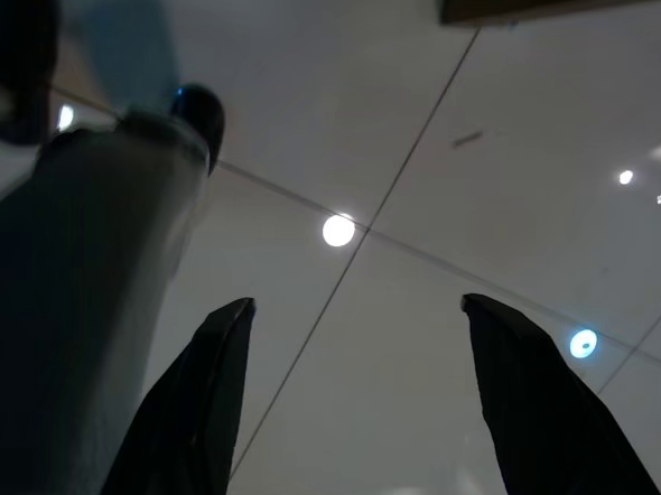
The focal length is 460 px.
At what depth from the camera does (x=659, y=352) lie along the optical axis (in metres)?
0.844

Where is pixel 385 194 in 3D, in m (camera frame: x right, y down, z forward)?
(0.078, -0.075, 0.641)

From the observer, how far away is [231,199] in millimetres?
613

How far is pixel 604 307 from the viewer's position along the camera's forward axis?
0.808 metres

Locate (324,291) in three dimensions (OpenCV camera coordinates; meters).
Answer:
(-0.009, 0.066, 0.683)

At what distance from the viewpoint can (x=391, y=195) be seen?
2.109ft

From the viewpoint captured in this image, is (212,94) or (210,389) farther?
(212,94)

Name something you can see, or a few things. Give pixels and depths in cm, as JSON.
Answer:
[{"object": "pale tiled floor", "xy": [412, 148], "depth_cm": 62.2}]

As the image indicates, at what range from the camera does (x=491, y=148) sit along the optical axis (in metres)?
0.634

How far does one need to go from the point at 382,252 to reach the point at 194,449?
0.612 meters

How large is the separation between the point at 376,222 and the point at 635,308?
52.6 cm

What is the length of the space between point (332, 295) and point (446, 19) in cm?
40.1

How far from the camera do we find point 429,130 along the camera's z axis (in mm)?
614

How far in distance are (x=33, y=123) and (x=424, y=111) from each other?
0.483 m

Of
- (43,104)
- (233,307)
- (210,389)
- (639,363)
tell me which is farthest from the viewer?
(639,363)

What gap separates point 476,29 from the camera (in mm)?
572

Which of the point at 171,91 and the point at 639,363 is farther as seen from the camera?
the point at 639,363

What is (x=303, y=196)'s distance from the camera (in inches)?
24.75
